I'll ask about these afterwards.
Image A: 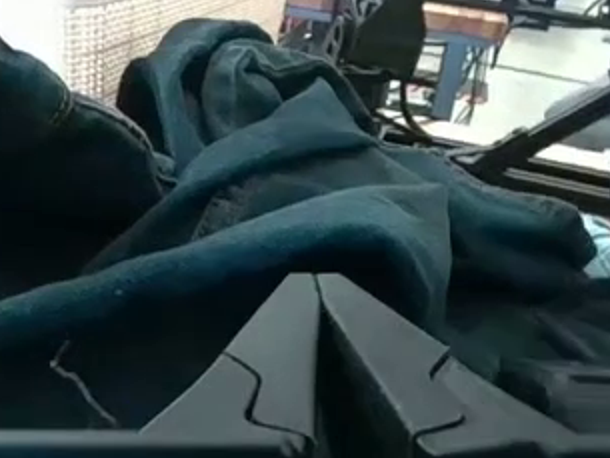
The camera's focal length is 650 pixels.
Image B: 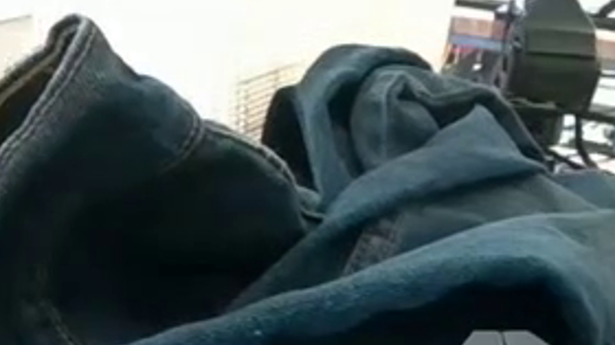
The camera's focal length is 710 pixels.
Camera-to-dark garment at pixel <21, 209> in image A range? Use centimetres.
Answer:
20.7 cm from the camera.
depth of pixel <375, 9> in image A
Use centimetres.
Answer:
Around 55.6 cm.
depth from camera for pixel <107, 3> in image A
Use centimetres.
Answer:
32.0 cm, roughly.
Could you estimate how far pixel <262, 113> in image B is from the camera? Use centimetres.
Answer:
Its depth is about 38.7 cm.
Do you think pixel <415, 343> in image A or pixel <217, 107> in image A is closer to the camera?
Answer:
That would be pixel <415, 343> in image A.
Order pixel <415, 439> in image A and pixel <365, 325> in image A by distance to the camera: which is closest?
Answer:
pixel <415, 439> in image A
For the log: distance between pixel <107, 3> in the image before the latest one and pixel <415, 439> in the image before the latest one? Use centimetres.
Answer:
Close to 31.3 cm.
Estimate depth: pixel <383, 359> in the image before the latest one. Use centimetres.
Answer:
7.5 cm.
